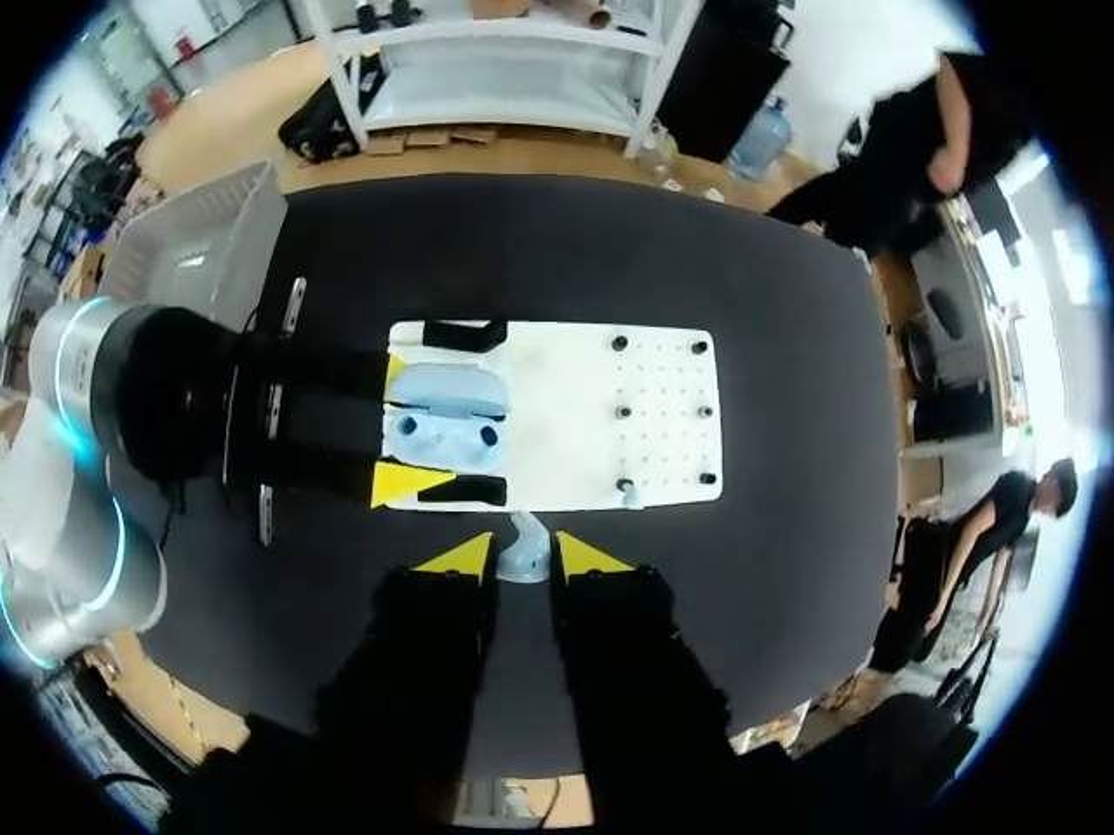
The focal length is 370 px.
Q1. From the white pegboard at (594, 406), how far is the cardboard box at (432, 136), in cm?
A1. approx. 143.7cm

